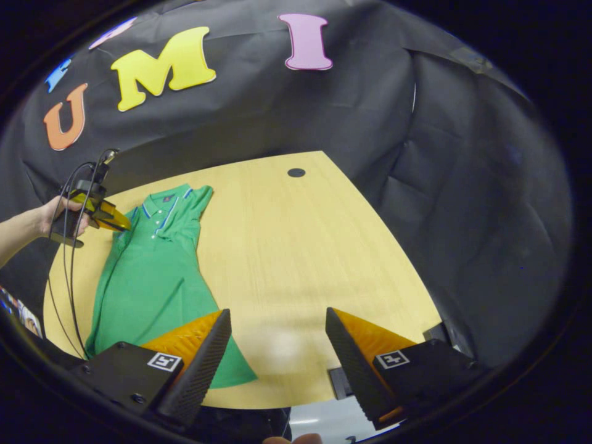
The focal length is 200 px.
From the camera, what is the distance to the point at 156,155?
52.7 centimetres

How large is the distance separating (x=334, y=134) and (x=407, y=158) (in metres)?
0.320

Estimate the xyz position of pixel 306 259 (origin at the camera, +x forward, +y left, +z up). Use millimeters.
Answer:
(354, -19, -77)

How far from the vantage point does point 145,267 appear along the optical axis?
1.050ft

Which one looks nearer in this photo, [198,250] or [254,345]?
[254,345]

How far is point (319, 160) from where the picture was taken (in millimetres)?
655

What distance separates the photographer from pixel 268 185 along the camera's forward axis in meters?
0.541

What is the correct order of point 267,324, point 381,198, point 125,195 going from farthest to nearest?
point 381,198, point 125,195, point 267,324

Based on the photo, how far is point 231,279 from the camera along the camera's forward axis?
0.320 meters

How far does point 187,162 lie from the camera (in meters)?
0.595

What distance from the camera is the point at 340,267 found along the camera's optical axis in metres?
0.337

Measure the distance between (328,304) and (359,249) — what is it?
136 millimetres

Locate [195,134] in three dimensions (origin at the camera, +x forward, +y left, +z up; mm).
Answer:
(522, 316, 329)

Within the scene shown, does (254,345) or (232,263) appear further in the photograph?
(232,263)

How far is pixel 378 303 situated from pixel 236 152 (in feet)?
2.118

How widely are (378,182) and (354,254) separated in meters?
0.615

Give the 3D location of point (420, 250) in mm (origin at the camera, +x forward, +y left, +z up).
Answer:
(789, -592, -145)

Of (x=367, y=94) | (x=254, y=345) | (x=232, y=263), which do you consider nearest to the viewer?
(x=254, y=345)

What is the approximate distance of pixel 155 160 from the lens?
54.2cm

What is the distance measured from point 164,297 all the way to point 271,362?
0.226 metres

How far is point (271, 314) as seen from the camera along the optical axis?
27.4cm

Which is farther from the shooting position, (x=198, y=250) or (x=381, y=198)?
(x=381, y=198)

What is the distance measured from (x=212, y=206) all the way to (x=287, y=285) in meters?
0.314
